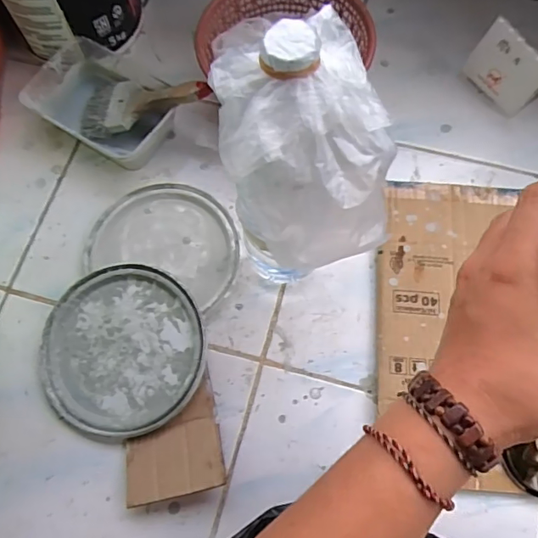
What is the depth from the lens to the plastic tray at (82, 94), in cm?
62.7
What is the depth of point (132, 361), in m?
0.51
